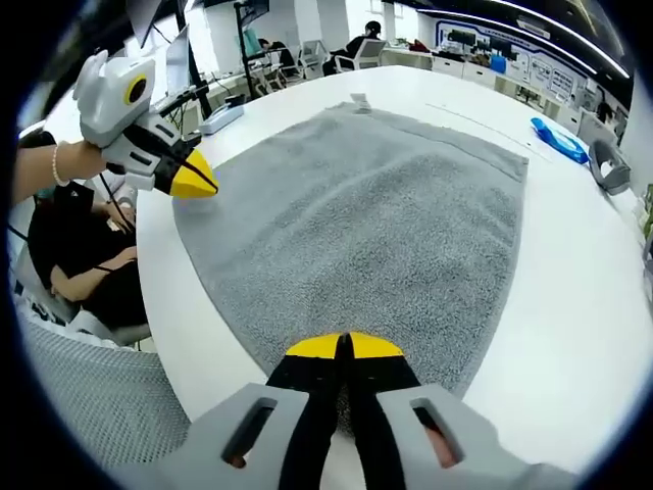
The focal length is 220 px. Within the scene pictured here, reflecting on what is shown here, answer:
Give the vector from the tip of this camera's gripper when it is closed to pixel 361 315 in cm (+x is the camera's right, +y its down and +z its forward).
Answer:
(0.4, -0.6, 0.3)

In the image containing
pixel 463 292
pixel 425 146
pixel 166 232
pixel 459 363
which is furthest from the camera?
pixel 425 146

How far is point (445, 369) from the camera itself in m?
0.100

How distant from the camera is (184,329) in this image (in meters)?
0.131

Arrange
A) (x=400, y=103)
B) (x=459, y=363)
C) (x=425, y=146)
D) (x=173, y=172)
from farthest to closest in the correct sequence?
(x=400, y=103), (x=425, y=146), (x=173, y=172), (x=459, y=363)

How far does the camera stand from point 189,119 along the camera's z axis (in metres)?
1.331

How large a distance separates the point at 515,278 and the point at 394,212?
12.1cm

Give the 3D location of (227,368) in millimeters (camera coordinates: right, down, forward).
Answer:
(-76, 89, 113)

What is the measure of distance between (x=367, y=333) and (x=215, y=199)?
8.58 inches

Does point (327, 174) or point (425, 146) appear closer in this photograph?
point (327, 174)

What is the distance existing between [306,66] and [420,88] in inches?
140.27

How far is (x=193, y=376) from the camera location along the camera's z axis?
107 millimetres

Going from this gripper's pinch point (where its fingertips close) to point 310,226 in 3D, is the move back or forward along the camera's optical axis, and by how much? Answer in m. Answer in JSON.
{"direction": "forward", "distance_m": 0.053}

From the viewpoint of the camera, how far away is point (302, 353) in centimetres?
8.5

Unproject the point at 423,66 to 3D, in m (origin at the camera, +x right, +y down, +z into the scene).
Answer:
(1.464, -2.932, 2.590)

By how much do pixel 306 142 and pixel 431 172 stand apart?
6.69 inches

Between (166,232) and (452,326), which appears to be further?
(166,232)

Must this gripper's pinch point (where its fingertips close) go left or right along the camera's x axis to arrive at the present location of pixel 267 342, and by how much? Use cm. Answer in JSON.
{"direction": "left", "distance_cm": 5.7}

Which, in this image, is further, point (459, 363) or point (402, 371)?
point (459, 363)

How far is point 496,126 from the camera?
1.015 feet

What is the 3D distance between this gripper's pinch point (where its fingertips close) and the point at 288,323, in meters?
0.044

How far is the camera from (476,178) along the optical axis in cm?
20.1

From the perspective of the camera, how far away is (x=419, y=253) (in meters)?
0.153

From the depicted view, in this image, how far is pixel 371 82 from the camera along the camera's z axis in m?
0.520

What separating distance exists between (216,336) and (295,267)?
3.21 inches

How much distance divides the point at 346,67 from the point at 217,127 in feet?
8.492

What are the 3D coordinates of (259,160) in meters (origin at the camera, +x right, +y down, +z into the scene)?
(-0.105, -0.104, 0.262)
